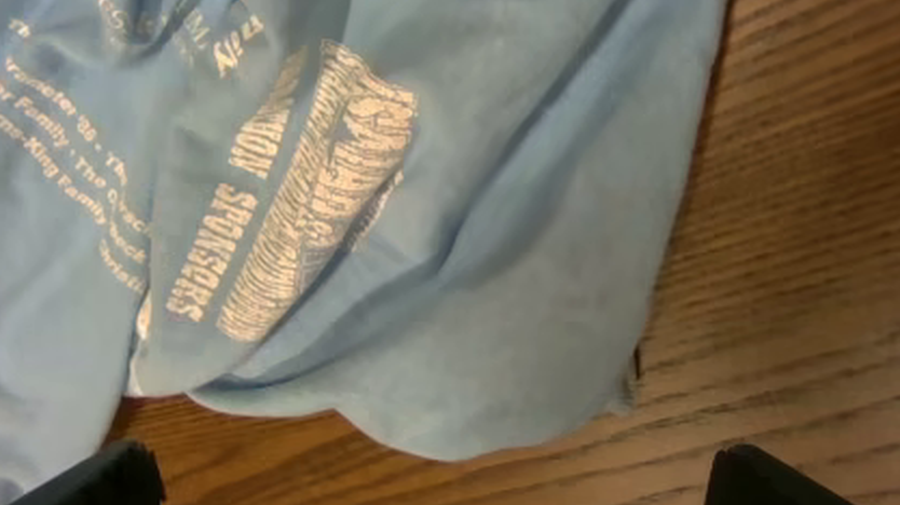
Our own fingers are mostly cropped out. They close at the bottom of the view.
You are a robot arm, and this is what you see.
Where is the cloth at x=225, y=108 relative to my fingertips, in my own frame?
Along the gripper's own axes, the cloth is offset from the fingertips by 58 mm to the left, 19 mm up and 119 mm forward.
